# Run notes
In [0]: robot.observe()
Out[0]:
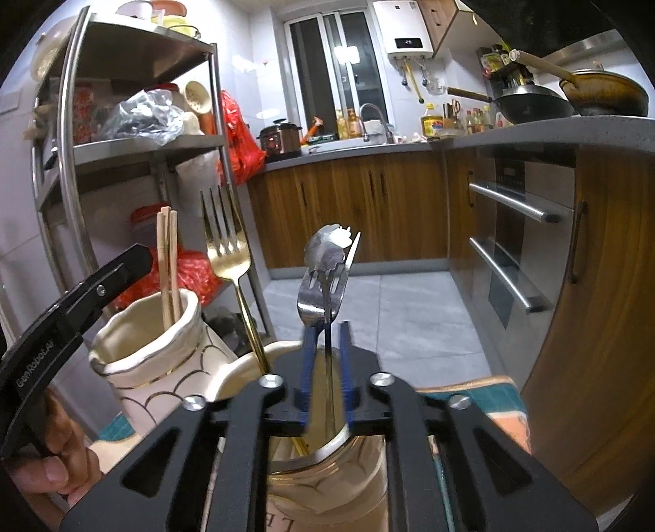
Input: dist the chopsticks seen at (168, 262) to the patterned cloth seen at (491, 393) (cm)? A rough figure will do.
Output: 30 cm
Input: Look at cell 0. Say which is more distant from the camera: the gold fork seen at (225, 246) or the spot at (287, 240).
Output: The spot at (287, 240)
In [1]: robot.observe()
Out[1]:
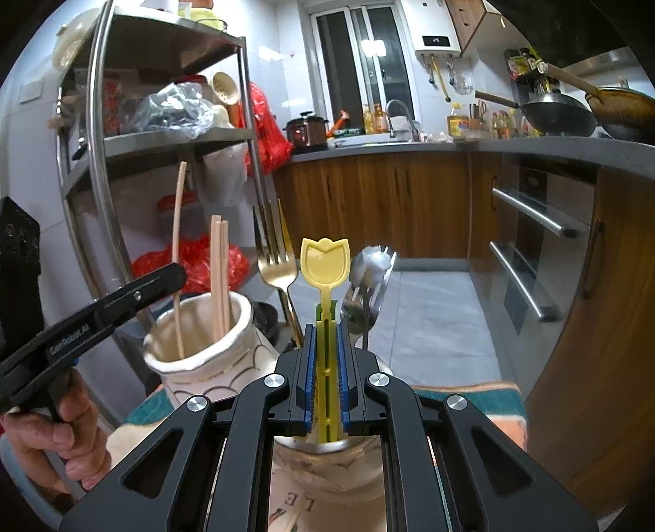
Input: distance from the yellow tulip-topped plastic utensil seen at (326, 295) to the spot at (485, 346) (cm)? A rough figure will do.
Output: 105 cm
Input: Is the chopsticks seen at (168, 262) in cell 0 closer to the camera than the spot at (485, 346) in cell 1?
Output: Yes
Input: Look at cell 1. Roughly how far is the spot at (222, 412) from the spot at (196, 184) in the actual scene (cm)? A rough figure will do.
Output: 108 cm
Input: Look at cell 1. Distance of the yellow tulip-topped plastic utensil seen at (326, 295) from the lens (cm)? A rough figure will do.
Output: 13 cm
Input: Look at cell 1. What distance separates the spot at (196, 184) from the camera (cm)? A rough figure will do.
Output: 92 cm
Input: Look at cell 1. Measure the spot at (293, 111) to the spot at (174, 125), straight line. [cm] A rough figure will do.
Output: 156 cm
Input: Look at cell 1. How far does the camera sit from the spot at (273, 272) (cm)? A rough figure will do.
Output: 17 cm
